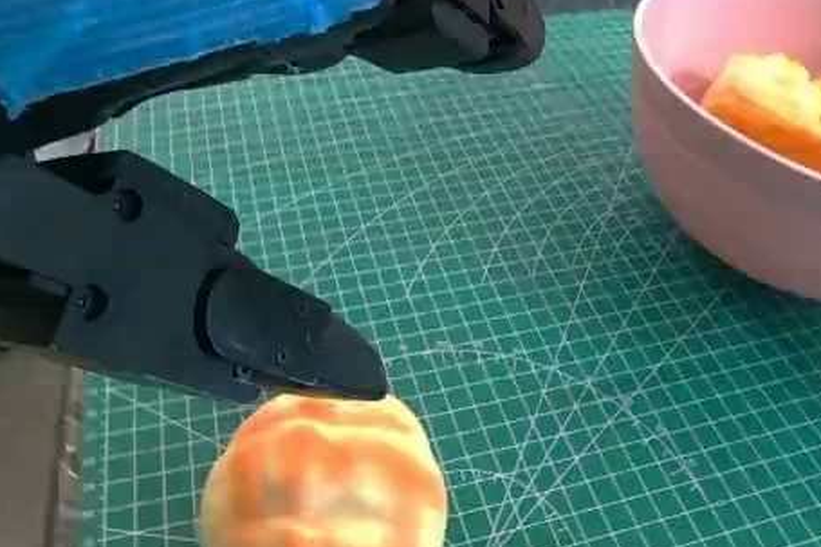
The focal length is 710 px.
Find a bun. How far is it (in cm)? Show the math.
Position in the image: (323, 511)
Edges: (199, 519), (446, 519)
Span in the image = 446 - 199 = 247 px
Physical span ≈ 6.9 cm
Depth = focal length × physical span / span in the image = 710 × 6.9 / 247 = 19.8 cm
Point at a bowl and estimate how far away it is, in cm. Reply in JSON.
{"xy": [798, 230], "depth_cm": 24.8}
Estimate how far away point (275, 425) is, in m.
0.200
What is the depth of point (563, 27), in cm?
49.4
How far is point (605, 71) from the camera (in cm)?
45.4
